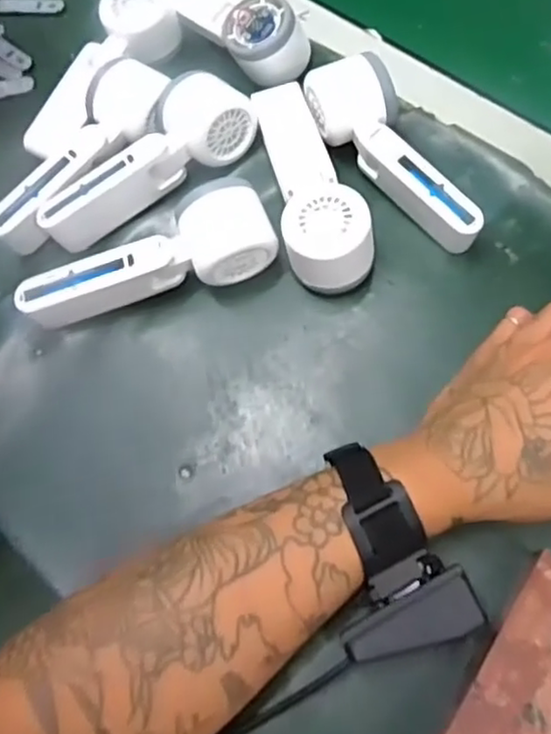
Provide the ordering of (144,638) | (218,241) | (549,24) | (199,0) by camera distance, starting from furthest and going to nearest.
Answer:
(549,24)
(199,0)
(218,241)
(144,638)

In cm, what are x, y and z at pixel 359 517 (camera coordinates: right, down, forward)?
(4.3, 6.9, 36.0)

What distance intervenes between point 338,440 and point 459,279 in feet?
0.447

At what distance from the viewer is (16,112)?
52.5 cm

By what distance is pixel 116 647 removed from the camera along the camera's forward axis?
13.69 inches

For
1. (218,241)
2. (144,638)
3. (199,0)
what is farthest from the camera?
(199,0)

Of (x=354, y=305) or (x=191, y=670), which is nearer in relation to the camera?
(x=191, y=670)

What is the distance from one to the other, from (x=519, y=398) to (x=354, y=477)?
3.81 inches

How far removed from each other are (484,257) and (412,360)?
0.090m

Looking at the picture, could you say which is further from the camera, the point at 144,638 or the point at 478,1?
the point at 478,1

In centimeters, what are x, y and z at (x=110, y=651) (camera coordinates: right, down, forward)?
(-7.2, 11.9, 34.7)

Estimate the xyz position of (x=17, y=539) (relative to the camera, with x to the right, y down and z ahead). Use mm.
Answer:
(-146, 90, 429)

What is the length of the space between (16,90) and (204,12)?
0.558ft

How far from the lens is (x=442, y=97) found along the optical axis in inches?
18.88

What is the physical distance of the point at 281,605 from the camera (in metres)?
0.361

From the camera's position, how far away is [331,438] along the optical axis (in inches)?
17.01

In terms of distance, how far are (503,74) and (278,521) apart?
709mm

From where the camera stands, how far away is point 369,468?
37.8 centimetres

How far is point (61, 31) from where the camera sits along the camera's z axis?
0.538 meters

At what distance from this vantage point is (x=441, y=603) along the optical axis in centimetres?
36.9

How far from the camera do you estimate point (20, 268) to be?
0.483 metres

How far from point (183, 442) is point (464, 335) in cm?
19.3

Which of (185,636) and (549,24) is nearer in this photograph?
(185,636)
